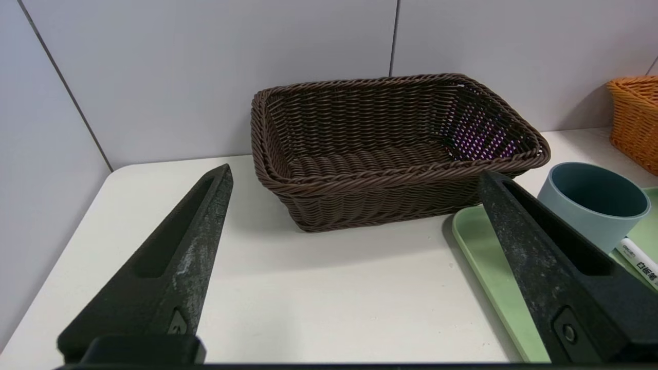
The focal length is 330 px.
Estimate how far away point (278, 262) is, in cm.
34.5
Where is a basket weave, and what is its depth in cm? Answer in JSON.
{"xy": [624, 86], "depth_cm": 46.0}
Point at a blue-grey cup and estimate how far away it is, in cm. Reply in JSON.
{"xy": [588, 194], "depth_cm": 30.2}
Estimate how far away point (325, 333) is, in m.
0.288
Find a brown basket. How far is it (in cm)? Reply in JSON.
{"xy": [373, 148], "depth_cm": 48.0}
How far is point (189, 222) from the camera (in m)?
0.090
